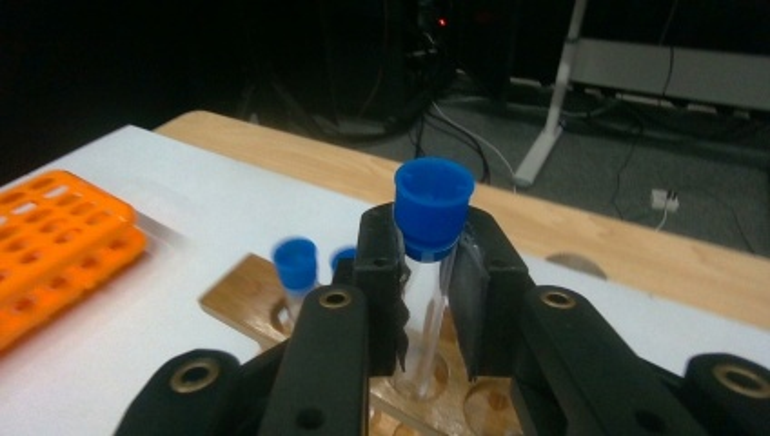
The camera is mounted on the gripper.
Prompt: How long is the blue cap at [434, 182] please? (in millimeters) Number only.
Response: 19

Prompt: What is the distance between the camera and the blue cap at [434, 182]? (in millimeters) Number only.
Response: 71

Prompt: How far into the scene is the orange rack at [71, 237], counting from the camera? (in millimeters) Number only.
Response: 289

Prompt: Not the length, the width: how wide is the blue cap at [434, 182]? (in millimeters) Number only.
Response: 13

